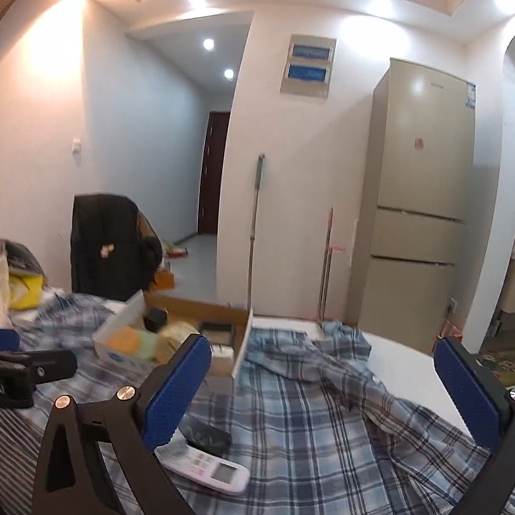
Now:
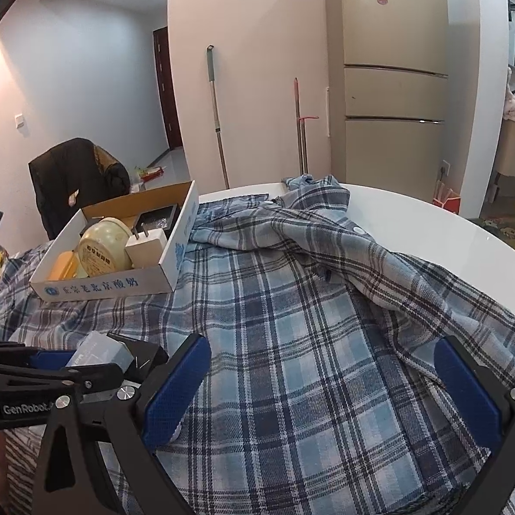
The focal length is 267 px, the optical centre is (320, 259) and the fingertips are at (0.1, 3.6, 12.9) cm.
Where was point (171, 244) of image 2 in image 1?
[239, 363]
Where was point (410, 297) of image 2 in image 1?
[405, 427]
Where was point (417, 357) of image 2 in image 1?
[404, 462]
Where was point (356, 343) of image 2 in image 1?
[365, 451]
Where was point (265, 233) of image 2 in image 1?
[310, 371]
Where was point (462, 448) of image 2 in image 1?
out of view
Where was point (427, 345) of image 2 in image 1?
[411, 456]
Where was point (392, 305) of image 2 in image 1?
[392, 431]
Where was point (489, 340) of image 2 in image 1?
[453, 455]
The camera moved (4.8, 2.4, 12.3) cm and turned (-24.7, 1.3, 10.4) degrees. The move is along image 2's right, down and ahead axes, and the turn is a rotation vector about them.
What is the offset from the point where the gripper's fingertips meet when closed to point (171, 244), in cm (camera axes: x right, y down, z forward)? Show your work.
Match in image 1: (239, 363)
Lens distortion: too large to triangulate
Depth by eye ≈ 24.4 cm
Right of the camera ≈ -15.3 cm
Down from the camera ≈ -1.6 cm
Offset = (right, down, depth) − fingertips = (-15.3, -1.6, 24.4) − (0.1, 3.6, 12.9) = (-15.4, -5.2, 11.5) cm
Is that point where the fingertips would close? no
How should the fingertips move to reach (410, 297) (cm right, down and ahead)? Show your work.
Match in image 1: (405, 427)
Lens distortion: too large to triangulate
Depth by eye ≈ 18.3 cm
Right of the camera ≈ 6.5 cm
Down from the camera ≈ 2.7 cm
Offset = (right, down, depth) − fingertips = (6.5, 2.7, 18.3) − (0.1, 3.6, 12.9) = (6.4, -0.9, 5.4) cm
Is that point where the fingertips would close? no
